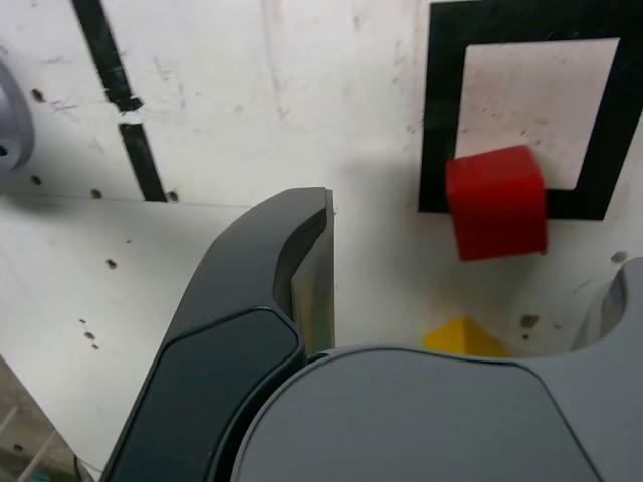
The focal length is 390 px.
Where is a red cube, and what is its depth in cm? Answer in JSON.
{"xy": [496, 193], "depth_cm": 17.2}
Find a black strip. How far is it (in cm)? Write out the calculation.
Pixel: (133, 133)
Edge pixels: (129, 123), (155, 200)
Size in pixels = sqrt((155 - 129)^2 + (200 - 123)^2) = 81 px
Real size ≈ 5.3 cm
Distance = focal length * real size / size in pixels = 390 * 5.3 / 81 = 25.5 cm
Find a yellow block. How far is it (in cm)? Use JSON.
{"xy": [460, 336], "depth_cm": 25.5}
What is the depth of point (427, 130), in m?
0.199
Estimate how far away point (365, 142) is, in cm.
21.1
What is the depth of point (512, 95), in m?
0.180
